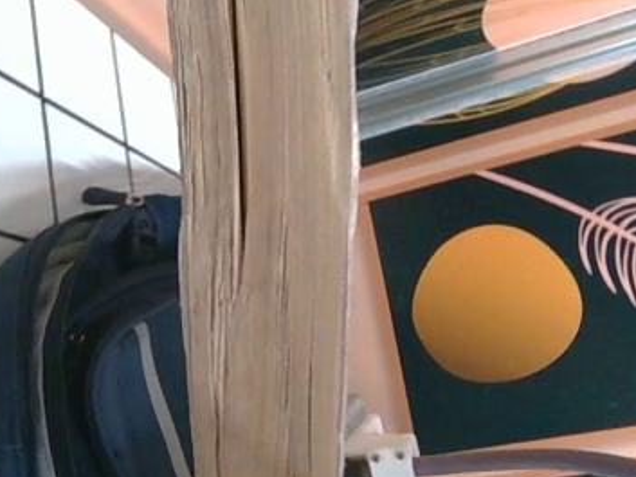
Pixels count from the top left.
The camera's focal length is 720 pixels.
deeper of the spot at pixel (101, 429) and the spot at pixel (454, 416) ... The spot at pixel (454, 416)
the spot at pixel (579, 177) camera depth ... 32.2 inches
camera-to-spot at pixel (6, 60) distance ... 16.5 inches
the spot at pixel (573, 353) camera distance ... 30.7 inches
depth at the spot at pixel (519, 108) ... 33.5 inches
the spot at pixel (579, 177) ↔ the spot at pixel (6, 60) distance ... 24.3 inches
